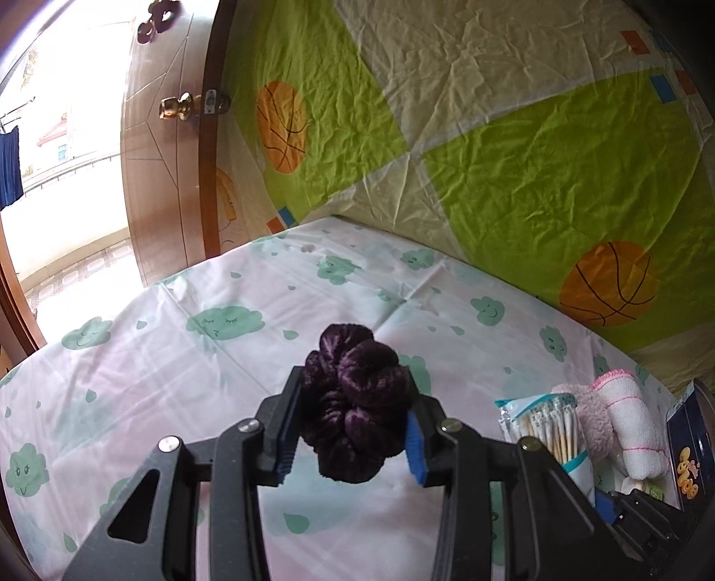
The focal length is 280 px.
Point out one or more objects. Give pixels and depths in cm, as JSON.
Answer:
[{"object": "dark purple scrunchie", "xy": [355, 402], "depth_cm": 9.2}, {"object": "wooden door", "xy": [166, 148], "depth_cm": 48.1}]

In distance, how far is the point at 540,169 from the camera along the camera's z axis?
224mm

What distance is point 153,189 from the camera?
23.43 inches

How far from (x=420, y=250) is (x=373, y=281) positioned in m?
0.13

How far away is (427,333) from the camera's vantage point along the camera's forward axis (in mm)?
239

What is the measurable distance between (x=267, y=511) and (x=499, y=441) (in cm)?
11.6

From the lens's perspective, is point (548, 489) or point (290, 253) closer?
point (548, 489)

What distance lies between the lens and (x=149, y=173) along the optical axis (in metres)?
0.58

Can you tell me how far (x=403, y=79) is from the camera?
0.824 feet

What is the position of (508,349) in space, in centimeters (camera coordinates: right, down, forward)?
(16.0, 4.4, 23.9)

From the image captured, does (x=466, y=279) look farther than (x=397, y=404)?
Yes

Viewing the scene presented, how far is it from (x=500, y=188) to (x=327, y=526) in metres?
0.35

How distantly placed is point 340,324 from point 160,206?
2.563 ft

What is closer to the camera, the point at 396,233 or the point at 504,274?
the point at 504,274

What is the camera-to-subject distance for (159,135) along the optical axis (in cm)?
47.9

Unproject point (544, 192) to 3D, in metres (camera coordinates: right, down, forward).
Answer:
(0.223, -0.129, 0.234)

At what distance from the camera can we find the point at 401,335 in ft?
0.76

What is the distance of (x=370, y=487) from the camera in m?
0.13
